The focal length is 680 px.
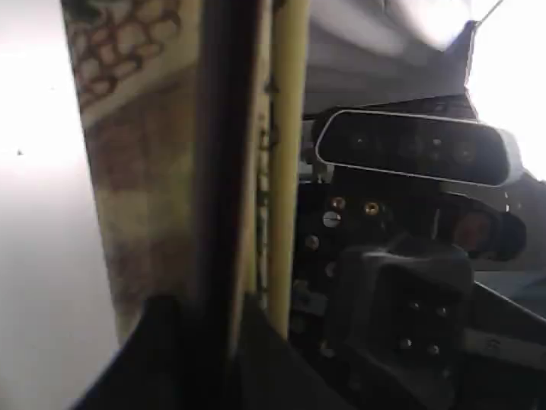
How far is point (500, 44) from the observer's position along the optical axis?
9.046ft

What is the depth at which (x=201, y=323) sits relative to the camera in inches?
4.04

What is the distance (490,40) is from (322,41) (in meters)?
0.70

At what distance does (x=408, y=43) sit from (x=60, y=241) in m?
2.38

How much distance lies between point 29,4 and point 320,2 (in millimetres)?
1936

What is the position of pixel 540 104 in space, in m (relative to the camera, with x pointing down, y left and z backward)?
(-0.385, -1.002, -2.754)

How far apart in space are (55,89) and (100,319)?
17.8 cm

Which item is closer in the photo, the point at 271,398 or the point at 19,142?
the point at 271,398

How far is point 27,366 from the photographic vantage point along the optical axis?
14.84 inches

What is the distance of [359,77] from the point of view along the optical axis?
2847mm

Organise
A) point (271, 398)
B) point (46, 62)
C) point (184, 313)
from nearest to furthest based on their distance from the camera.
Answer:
point (271, 398) → point (184, 313) → point (46, 62)

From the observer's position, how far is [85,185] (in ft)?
1.63

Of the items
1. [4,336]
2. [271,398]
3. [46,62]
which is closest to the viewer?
[271,398]

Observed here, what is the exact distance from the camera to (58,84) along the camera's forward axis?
0.45m

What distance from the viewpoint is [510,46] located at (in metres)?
2.74

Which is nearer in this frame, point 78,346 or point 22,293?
point 22,293

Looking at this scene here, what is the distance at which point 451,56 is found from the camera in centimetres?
283.1

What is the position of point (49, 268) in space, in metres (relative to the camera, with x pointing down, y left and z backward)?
(0.040, 0.139, -0.419)

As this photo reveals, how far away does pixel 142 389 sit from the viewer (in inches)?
3.29

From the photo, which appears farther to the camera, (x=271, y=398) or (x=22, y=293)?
(x=22, y=293)

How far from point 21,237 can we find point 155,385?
323 millimetres

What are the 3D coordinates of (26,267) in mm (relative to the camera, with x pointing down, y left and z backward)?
(37, 142, -385)

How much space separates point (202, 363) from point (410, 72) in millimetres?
2898
